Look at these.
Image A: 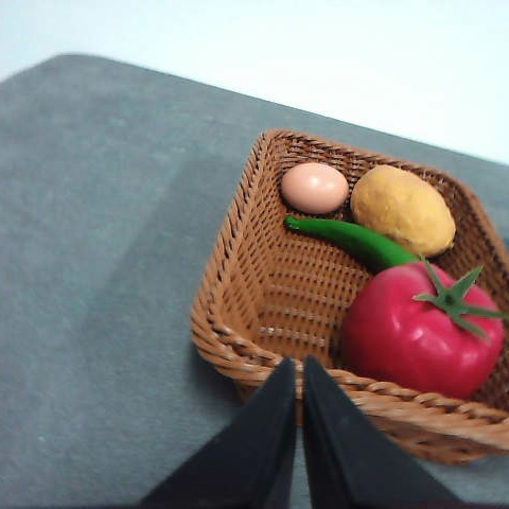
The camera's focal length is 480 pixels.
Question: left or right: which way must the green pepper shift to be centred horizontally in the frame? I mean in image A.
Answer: left

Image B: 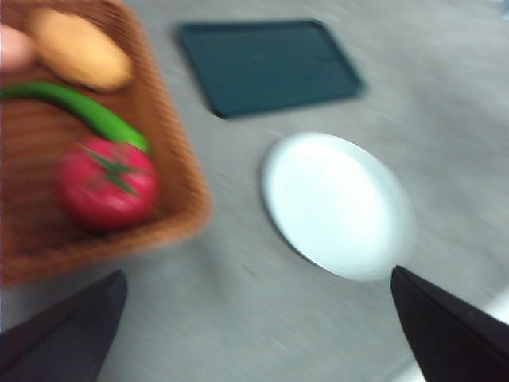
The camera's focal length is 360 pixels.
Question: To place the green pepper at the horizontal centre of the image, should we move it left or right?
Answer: right

